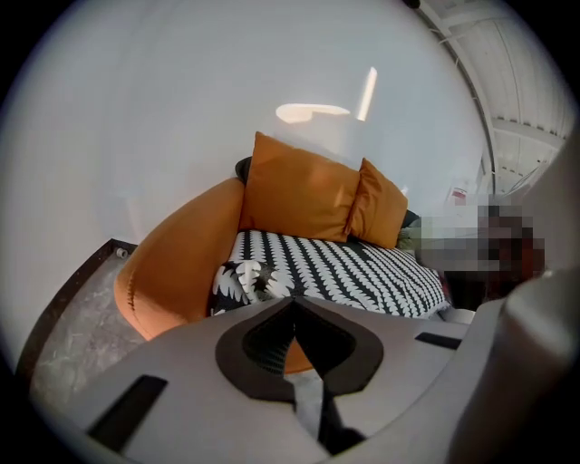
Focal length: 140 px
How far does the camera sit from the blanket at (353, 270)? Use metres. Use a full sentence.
The blanket at (353, 270) is at a depth of 0.44 m.
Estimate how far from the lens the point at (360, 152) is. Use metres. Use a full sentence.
The point at (360, 152) has a depth from the camera of 0.68 m.
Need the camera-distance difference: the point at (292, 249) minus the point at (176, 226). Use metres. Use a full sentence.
Behind the point at (176, 226), at a greater camera distance, sits the point at (292, 249), by 0.32 m.
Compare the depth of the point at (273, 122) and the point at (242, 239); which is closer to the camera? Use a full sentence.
Comparing how far the point at (273, 122) and the point at (242, 239) are from the camera, the nearer is the point at (242, 239).
